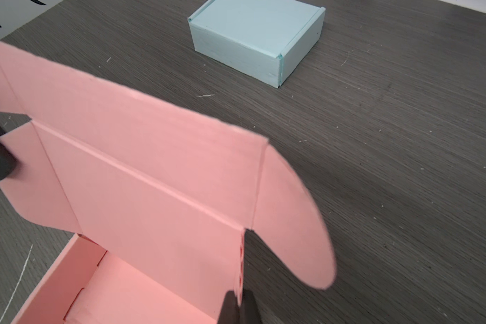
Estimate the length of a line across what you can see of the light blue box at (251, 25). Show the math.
Actual size ≈ 16.1 cm
Endpoints: (203, 4), (308, 51)
Size in pixels = sqrt((308 - 203)^2 + (51 - 4)^2) = 115 px
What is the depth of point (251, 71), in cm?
31.0
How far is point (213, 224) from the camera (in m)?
0.100
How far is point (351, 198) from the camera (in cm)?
22.7
